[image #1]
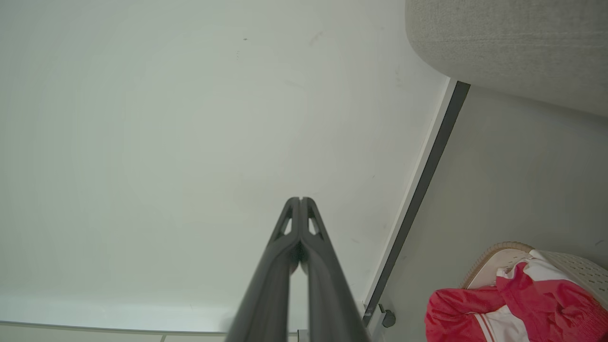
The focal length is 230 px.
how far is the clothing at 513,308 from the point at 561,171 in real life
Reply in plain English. Just about 26.9cm.
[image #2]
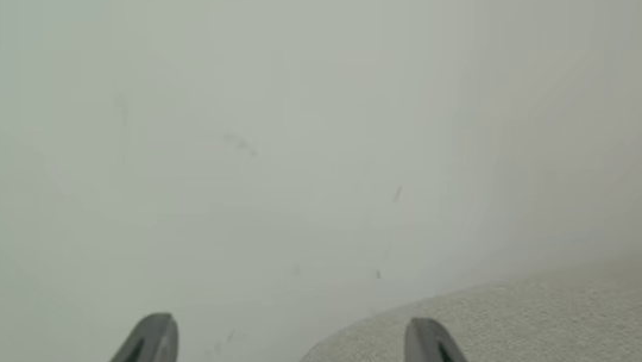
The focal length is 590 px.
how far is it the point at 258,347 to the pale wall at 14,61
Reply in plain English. Roughly 38.0cm in a straight line.
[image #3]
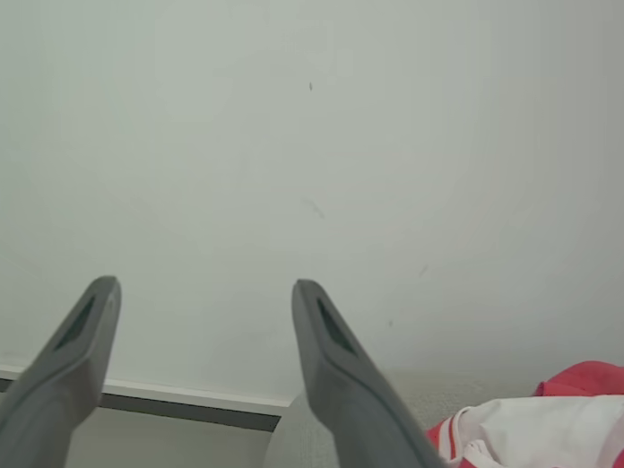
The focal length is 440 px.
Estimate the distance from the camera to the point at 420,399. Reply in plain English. I'd say 42.4cm.
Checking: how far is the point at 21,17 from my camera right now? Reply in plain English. The camera is 52.2cm from the point at 21,17.
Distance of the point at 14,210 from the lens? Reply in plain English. Estimated at 61.9cm.
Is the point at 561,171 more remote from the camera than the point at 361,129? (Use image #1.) No.
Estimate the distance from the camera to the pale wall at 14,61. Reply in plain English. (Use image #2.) 53.0cm.
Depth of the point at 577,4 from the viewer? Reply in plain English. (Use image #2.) Maybe 63.4cm.
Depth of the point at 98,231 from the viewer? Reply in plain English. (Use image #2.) It's about 58.1cm away.
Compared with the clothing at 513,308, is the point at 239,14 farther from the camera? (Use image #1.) Yes.
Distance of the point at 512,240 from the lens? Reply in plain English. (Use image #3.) Around 65.2cm.
